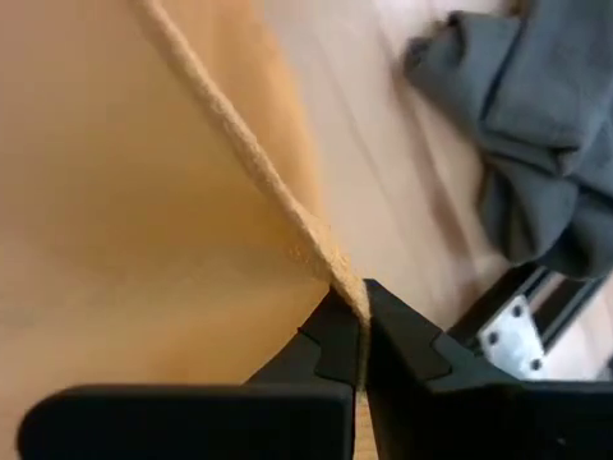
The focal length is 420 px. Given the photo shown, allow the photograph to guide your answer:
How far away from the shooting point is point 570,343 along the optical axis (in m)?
0.364

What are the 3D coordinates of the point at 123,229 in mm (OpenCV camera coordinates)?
(-84, 0, 194)

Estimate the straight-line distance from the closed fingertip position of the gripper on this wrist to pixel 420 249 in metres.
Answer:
0.186

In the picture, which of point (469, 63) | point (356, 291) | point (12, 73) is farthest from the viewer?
point (469, 63)

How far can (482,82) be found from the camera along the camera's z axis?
25.2 cm

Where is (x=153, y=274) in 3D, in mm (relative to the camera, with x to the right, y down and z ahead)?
(-72, 21, 202)

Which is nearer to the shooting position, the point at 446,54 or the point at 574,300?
the point at 446,54

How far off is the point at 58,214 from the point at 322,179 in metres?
0.132

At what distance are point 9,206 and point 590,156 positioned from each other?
33.2cm

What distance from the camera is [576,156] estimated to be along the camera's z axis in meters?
0.258

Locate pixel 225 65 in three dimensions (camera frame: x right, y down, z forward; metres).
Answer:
(-0.039, -0.080, 0.205)

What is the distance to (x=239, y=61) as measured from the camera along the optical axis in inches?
8.19

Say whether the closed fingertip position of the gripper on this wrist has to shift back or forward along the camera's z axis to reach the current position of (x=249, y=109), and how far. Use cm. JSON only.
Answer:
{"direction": "forward", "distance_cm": 10.2}

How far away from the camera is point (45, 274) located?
0.184m

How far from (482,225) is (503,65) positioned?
114 millimetres

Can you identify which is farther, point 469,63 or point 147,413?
point 469,63

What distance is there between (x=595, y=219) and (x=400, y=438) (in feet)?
0.923

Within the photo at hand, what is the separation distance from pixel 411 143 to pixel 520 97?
7.3 centimetres

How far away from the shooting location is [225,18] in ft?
0.671

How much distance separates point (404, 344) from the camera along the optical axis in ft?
0.227

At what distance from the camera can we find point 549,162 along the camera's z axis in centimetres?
26.6

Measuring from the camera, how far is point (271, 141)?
21.6cm

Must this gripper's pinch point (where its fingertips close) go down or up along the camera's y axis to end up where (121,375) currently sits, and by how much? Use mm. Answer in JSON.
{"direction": "down", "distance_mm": 50}

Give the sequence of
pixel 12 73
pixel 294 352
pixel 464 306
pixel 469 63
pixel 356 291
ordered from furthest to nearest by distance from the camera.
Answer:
pixel 464 306 → pixel 469 63 → pixel 12 73 → pixel 356 291 → pixel 294 352

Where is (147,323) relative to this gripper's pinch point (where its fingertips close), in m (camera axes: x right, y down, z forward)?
(-0.092, 0.026, 0.094)

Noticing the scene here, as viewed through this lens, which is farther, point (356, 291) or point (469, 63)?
point (469, 63)

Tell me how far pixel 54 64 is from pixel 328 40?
13.7 cm
